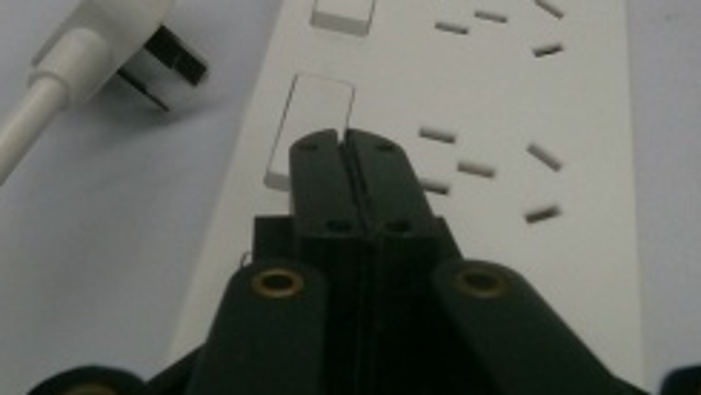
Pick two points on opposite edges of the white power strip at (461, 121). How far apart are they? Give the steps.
Physical size ~ 8.5 cm
Opposite edges: (247, 109), (629, 132)
Apparent size = sqrt((629 - 247)**2 + (132 - 109)**2) = 383 px
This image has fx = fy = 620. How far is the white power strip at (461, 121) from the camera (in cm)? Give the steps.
Depth = focal length * physical size / apparent size = 620 * 8.5 / 383 = 13.8 cm
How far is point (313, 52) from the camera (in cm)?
14.6
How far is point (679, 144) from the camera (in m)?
0.165
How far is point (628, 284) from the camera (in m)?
0.120
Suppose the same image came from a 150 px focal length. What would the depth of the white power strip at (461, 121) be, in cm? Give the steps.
Depth = focal length * physical size / apparent size = 150 * 8.5 / 383 = 3.3 cm
